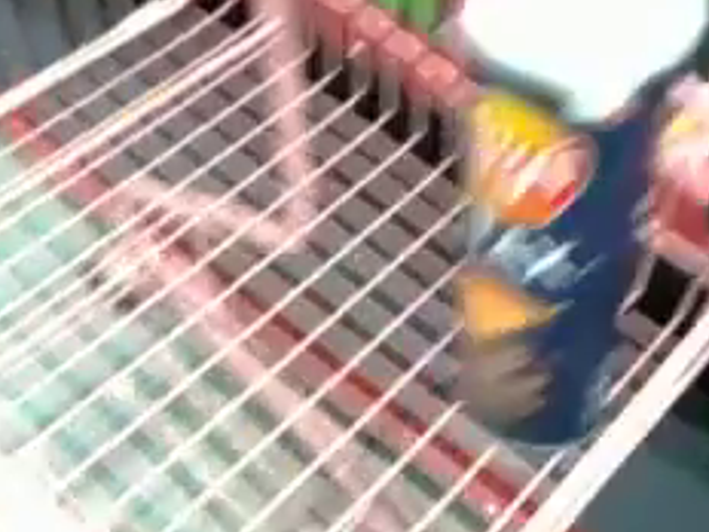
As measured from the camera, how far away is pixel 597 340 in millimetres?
376

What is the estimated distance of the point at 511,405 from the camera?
40.1 centimetres

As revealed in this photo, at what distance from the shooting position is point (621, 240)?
338 millimetres

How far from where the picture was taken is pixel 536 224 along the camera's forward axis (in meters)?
0.33

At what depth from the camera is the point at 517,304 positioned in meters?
0.36

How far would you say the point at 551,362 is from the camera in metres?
0.38

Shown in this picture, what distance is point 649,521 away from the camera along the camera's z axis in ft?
3.18

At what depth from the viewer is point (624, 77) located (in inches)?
11.37

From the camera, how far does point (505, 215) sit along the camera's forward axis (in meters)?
0.33
